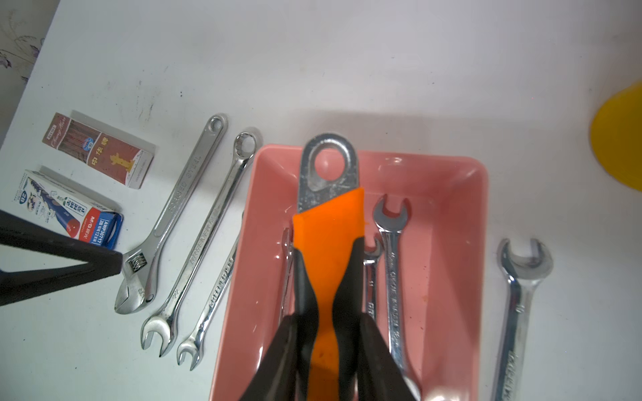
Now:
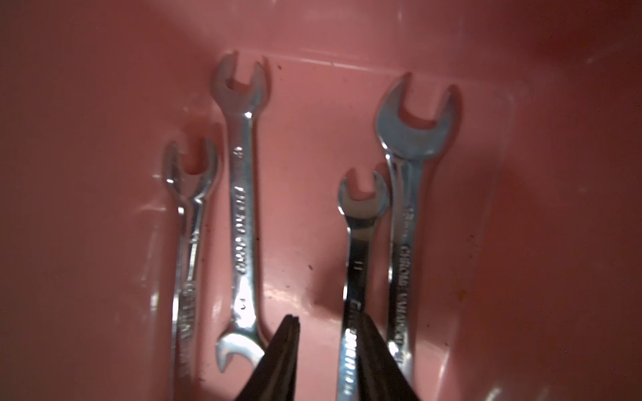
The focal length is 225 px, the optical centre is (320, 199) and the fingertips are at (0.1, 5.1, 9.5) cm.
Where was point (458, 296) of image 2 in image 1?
[423, 299]
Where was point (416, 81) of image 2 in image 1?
[389, 197]
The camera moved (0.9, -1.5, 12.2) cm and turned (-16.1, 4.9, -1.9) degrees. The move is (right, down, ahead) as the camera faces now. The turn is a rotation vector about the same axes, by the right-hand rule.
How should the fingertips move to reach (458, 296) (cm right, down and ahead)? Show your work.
Same point in image 1: (423, 299)
Lens distortion: small
With the camera's turn undone = (423, 299) rotated by (16.1, -4.9, 1.9) degrees = (392, 231)
Parallax in x = 392 − 458 = -66 px
Pixels from centre = 392 − 320 = 72 px
Depth = (focal length × move right − pixels from centre × move ahead) ÷ parallax = (225 × 0.9 − 72 × 12.2) ÷ (-66) = (202.5 − 878.4) ÷ (-66) = -675.9 ÷ (-66) = 10.2 cm
Right of the camera ≈ 6.3 cm
Down from the camera ≈ 4.1 cm
Offset = (right, down, depth) − fingertips = (6.3, 4.1, 10.2) − (0.1, 5.1, 9.5) = (6.2, -1.0, 0.7) cm
Between the fingers? no
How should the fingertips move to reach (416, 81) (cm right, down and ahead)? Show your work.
Same point in image 1: (389, 197)
Lens distortion: small, but non-square pixels can throw off triangulation
Estimated depth ≈ 9.7 cm
Right of the camera ≈ 4.1 cm
Down from the camera ≈ -4.8 cm
Offset = (right, down, depth) − fingertips = (4.1, -4.8, 9.7) − (0.1, 5.1, 9.5) = (4.0, -9.9, 0.2) cm
Between the fingers? no
